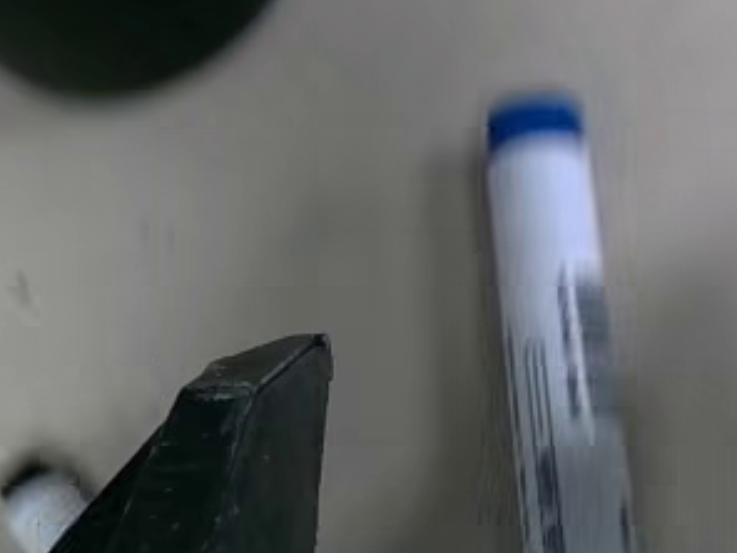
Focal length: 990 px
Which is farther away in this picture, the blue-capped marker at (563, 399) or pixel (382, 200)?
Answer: pixel (382, 200)
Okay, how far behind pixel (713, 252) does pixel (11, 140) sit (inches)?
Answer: 1.2
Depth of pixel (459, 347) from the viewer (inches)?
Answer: 4.9
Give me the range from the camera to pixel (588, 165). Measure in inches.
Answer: 4.9
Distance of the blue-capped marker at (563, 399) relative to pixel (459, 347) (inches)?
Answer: 0.7
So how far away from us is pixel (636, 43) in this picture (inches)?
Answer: 5.1
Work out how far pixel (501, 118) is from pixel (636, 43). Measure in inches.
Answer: 0.9
